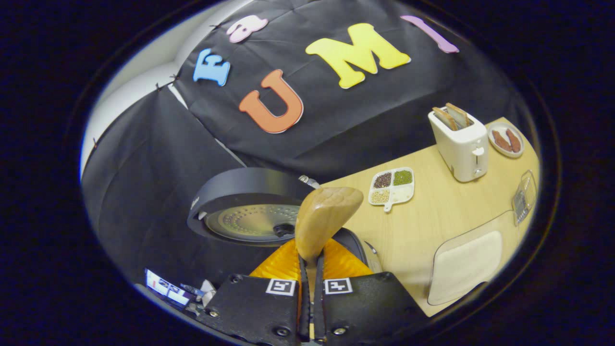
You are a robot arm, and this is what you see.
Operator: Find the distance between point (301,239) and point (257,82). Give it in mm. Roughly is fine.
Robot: A string stretched from point (301,239) to point (257,82) would measure 766 mm.
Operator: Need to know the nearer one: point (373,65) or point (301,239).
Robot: Between point (373,65) and point (301,239), the one more in the foreground is point (301,239).
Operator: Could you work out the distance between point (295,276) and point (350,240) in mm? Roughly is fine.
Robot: Point (295,276) and point (350,240) sit about 218 mm from each other.
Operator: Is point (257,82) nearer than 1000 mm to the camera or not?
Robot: Yes
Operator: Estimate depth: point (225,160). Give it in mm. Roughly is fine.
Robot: From the lens, point (225,160) is about 749 mm away.
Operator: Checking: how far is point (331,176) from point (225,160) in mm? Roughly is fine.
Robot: The vector from point (331,176) to point (225,160) has a length of 583 mm.
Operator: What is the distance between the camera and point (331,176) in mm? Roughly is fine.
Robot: The depth of point (331,176) is 816 mm.
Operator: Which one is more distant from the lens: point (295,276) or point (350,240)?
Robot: Between point (295,276) and point (350,240), the more distant from the lens is point (350,240).
